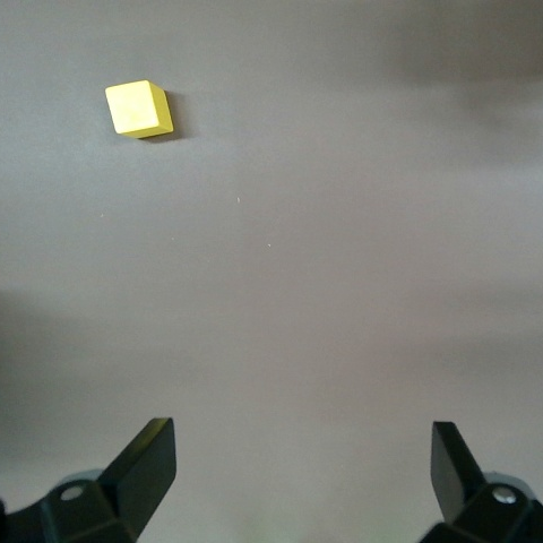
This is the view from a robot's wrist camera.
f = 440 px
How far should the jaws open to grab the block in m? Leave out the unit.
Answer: 0.066
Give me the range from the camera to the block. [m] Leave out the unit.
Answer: 0.474
